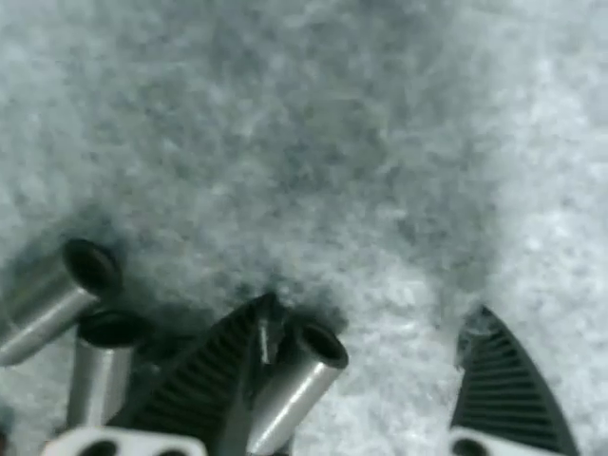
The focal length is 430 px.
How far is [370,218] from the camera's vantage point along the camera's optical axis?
0.343 ft

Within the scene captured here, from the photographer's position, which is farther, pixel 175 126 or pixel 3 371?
pixel 3 371

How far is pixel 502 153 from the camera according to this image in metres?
0.101

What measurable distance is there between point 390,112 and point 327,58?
0.061 ft

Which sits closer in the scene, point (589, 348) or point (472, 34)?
point (472, 34)

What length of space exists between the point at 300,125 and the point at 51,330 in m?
0.077

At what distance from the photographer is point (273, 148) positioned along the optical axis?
9.9 cm

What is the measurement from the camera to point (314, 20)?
91 millimetres

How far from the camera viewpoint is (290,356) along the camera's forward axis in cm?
10.8

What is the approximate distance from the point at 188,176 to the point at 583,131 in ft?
0.304

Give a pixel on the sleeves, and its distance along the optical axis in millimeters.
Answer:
[47,295], 98 millimeters

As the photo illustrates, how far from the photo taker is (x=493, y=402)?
8.6cm

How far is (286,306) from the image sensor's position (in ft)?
0.366

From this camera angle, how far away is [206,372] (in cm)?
9.0

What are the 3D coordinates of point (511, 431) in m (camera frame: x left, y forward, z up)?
(-0.036, 0.079, -0.037)

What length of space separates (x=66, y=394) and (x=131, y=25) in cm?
10.0

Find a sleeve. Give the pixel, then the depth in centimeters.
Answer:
(290, 384), 10.7 centimeters

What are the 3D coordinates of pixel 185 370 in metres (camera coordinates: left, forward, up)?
(0.027, 0.088, -0.029)
